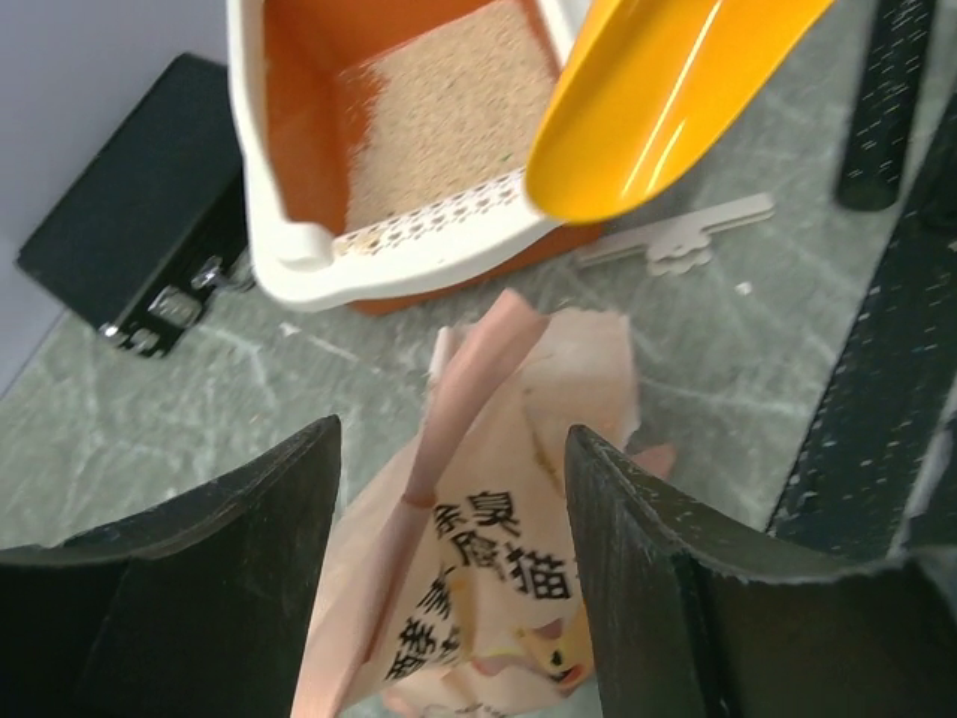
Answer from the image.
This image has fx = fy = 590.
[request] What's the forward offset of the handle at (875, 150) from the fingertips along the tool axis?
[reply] 29.3 centimeters.
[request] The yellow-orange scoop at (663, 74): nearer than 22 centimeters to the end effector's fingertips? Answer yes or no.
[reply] Yes.
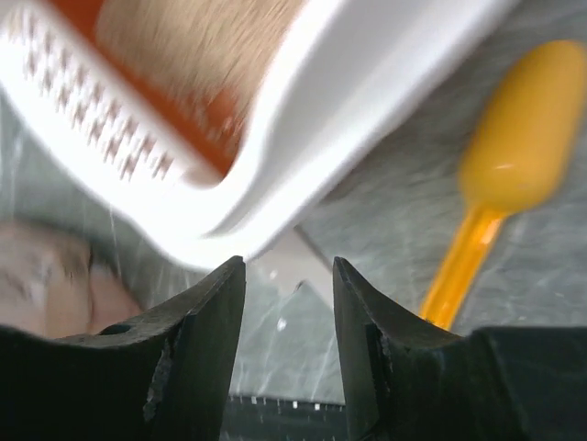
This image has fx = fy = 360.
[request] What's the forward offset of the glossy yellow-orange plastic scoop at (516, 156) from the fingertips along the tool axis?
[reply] 8.7 centimeters.
